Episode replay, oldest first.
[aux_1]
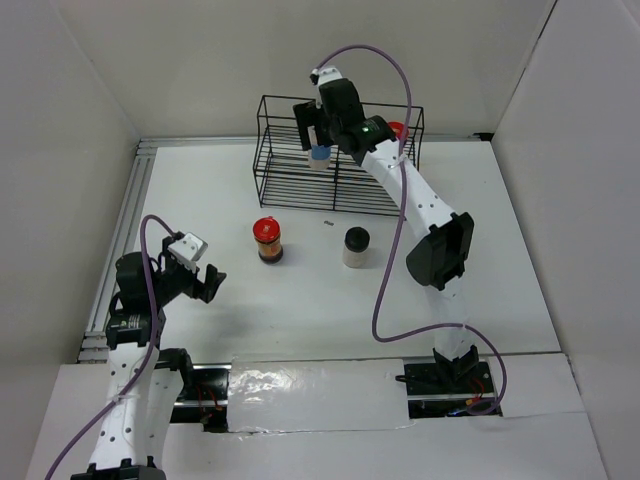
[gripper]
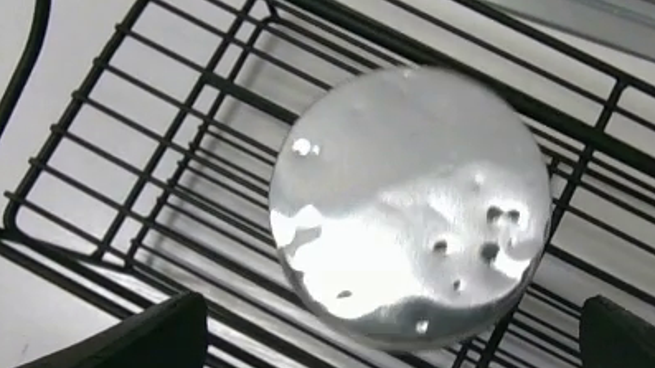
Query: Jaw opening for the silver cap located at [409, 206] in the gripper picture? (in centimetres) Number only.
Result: 5.7
